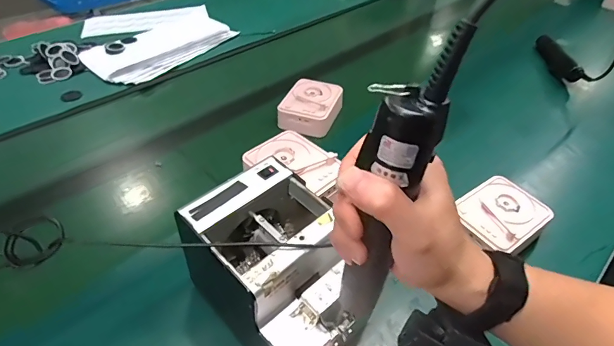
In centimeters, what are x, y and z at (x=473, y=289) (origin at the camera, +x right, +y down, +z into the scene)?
(11.1, 7.7, 26.4)

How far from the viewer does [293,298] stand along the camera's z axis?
1.319 ft

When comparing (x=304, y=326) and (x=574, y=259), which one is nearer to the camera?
(x=304, y=326)

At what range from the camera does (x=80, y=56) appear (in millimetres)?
891

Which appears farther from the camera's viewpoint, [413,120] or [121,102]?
[121,102]

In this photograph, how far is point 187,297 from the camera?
0.471 m

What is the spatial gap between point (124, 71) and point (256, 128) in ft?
1.055

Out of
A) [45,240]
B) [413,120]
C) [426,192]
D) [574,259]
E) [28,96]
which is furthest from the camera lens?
[28,96]

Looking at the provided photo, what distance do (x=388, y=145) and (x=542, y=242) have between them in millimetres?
472

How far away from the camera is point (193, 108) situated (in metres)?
0.925

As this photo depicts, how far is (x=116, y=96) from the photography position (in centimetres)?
81.1

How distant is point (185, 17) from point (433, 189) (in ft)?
3.347

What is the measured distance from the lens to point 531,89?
0.918 meters

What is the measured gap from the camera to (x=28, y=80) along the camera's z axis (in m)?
0.832

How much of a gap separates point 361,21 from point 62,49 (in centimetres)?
103.9

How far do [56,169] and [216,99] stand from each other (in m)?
0.371

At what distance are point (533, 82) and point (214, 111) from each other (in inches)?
29.82

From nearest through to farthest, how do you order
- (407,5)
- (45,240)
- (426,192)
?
(426,192), (45,240), (407,5)

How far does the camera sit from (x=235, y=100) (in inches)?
38.44

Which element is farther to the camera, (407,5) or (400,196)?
(407,5)

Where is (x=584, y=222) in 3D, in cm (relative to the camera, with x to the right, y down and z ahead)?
(40.7, 7.3, 58.2)

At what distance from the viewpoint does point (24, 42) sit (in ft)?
3.137

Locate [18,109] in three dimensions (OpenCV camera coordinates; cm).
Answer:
(-56.0, -12.2, 76.9)
